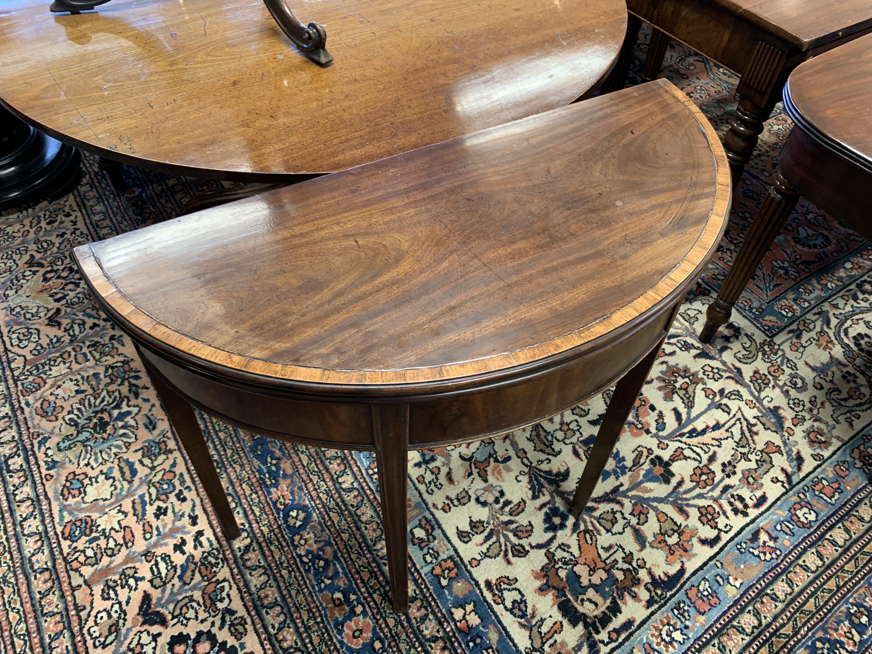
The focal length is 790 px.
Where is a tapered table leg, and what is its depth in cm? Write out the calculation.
Position in the image: (393, 494)
Opposite edges: (388, 404), (400, 612)
Size in pixels = √((400 - 388)² + (612 - 404)²) = 208 px
Actual size ≈ 39.0 cm
Depth = focal length × actual size / size in pixels = 790 × 39.0 / 208 = 148.1 cm
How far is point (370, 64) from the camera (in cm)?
196.6
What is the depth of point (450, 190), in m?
1.512
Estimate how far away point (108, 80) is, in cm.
187.9
